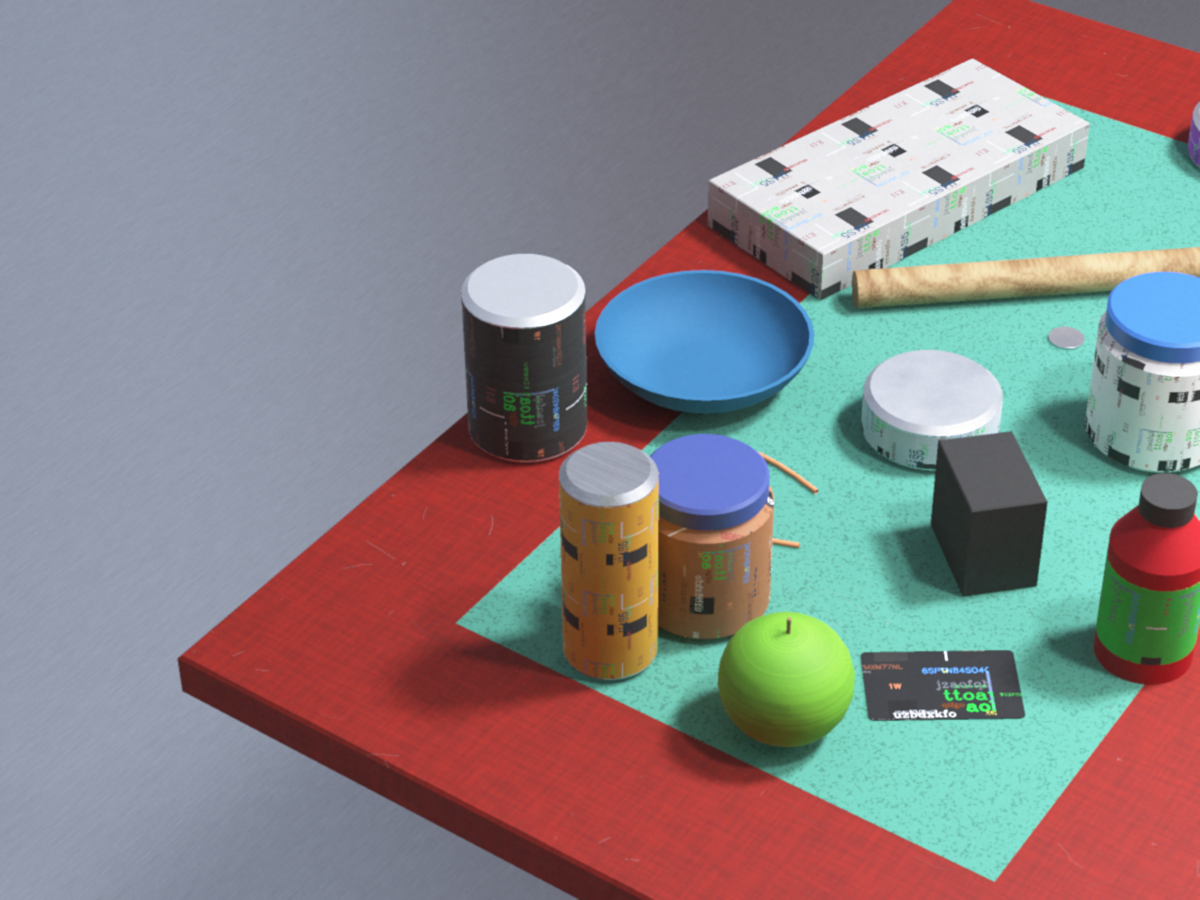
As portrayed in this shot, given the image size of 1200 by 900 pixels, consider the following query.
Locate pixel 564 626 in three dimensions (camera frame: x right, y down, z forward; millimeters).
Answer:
(-20, 98, 1450)

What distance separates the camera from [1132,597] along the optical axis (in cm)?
141.6

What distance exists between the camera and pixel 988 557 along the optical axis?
1490mm

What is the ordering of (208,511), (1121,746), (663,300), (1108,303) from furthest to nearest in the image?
1. (208,511)
2. (663,300)
3. (1108,303)
4. (1121,746)

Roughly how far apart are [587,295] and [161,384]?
48.6 centimetres

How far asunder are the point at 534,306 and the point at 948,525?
10.80 inches

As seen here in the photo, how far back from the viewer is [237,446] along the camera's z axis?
274.2 cm

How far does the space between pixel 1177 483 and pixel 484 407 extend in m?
0.42

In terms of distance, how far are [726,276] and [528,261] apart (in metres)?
0.17

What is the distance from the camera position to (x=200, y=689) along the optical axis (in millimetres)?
1480

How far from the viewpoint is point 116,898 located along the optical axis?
7.412ft

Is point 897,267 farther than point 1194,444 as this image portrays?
Yes

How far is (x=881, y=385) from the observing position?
1.61m

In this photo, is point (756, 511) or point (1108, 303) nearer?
point (756, 511)

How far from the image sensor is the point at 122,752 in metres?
2.40

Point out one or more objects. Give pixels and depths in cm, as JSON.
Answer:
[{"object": "card", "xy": [941, 685], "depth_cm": 144.9}, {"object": "bottle", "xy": [1152, 585], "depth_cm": 140.5}]

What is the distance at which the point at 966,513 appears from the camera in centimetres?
147.6

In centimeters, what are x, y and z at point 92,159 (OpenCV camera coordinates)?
(-61.6, -35.3, 317.7)
